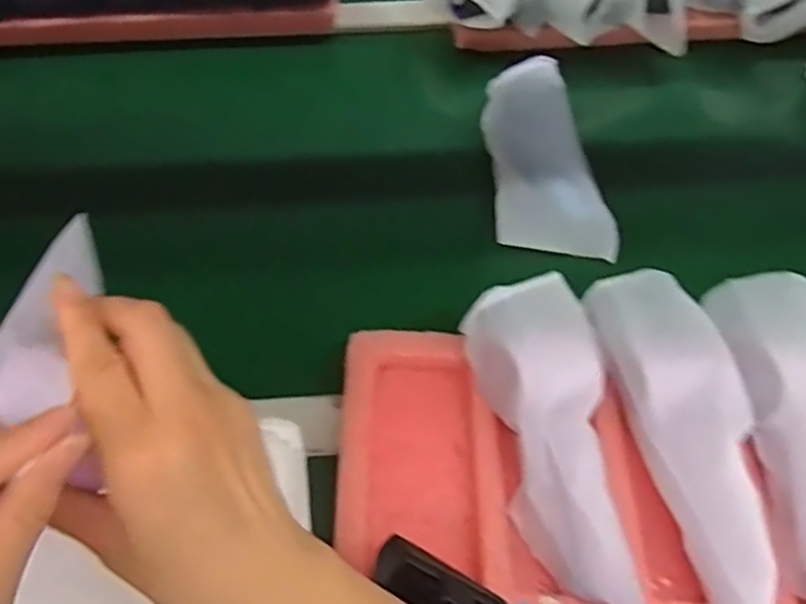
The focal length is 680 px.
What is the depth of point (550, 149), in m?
0.573
